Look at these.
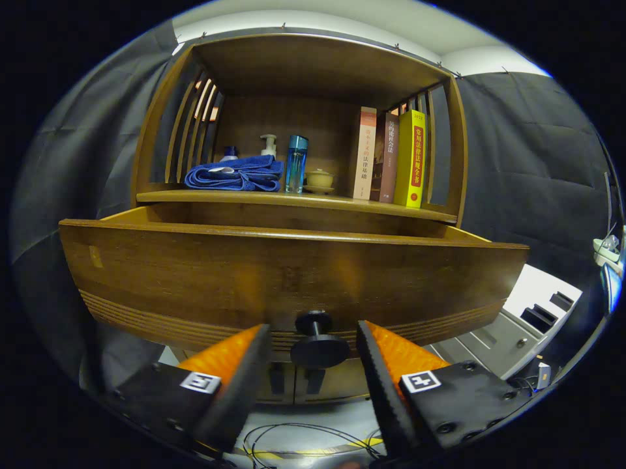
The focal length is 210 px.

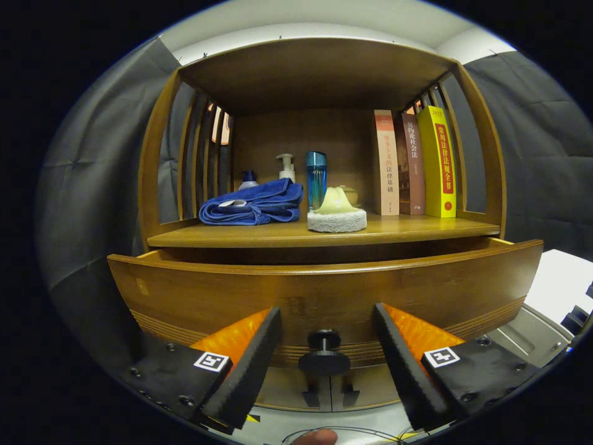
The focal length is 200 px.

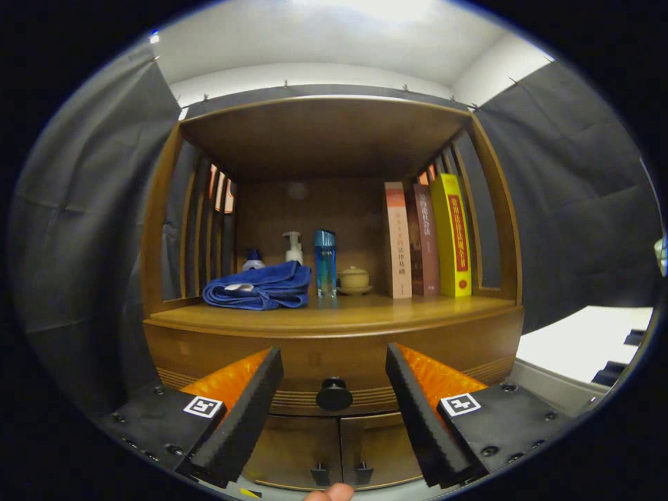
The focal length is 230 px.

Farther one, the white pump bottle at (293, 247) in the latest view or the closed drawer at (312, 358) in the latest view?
The white pump bottle.

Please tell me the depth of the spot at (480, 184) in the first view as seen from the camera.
Approx. 113.3 centimeters.

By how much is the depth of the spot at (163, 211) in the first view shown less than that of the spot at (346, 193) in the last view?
39.4 centimeters.

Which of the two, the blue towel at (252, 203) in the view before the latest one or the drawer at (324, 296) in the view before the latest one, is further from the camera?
The blue towel.

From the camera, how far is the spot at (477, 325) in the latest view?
Approx. 24.7 centimeters.

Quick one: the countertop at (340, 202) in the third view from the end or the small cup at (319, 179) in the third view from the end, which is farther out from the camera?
The small cup.

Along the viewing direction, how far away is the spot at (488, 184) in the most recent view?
Approx. 34.2 centimeters.

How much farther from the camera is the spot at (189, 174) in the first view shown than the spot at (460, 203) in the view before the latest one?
7.4 centimeters.

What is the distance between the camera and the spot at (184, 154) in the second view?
Approx. 38.9 centimeters.

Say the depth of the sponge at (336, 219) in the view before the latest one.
Approx. 25.2 centimeters.

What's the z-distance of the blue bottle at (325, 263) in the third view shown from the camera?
Approx. 62.1 centimeters.

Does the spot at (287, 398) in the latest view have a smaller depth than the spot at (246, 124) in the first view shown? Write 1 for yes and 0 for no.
1

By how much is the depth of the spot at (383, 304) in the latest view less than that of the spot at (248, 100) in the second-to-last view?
8.7 centimeters.

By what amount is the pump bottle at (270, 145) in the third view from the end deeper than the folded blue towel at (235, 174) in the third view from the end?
Approx. 22.0 centimeters.

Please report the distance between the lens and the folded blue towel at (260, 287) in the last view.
Approx. 40.1 centimeters.

